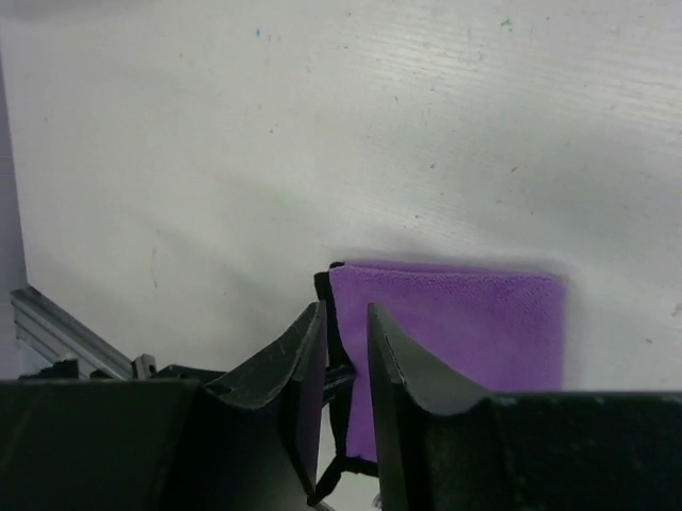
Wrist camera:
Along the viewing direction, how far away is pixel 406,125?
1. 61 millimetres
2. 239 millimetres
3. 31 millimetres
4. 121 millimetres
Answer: 2. 239 millimetres
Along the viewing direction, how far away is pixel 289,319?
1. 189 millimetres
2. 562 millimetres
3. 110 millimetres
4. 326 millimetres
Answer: 4. 326 millimetres
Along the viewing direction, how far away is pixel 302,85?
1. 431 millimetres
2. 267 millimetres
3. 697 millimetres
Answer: 2. 267 millimetres
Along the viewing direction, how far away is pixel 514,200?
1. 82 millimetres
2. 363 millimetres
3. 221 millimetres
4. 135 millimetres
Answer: 3. 221 millimetres
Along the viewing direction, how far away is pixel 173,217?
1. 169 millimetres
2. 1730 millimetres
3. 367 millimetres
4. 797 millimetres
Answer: 3. 367 millimetres
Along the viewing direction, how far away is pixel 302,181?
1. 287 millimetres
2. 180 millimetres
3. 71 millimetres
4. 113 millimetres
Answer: 1. 287 millimetres
